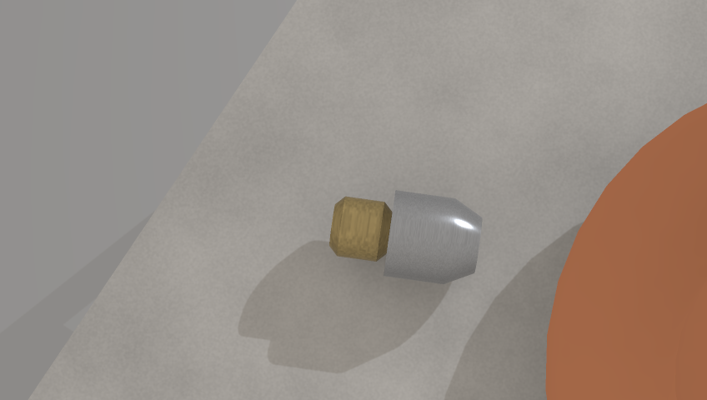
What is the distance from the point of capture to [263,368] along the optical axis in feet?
1.608

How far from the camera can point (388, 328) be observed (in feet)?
1.614

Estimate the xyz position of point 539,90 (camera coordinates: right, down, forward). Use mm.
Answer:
(47, -27, 504)

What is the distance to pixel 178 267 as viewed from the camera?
495 millimetres

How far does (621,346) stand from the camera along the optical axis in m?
0.480

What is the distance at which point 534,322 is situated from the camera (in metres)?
0.493

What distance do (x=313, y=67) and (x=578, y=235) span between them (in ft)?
0.264

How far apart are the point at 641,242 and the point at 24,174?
1.206ft

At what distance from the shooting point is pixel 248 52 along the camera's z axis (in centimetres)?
80.1

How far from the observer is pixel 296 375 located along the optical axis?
0.490 metres

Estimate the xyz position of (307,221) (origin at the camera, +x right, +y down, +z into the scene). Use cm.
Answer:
(-1.1, 0.5, 49.7)

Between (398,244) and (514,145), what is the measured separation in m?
0.046

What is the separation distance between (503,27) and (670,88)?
0.045 metres

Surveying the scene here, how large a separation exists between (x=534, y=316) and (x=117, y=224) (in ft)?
1.068

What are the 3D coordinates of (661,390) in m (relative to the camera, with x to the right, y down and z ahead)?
(0.074, 0.046, 0.484)

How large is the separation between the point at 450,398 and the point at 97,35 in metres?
0.357

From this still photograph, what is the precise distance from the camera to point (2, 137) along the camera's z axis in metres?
0.794

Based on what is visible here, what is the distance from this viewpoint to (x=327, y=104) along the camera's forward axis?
50.3 cm
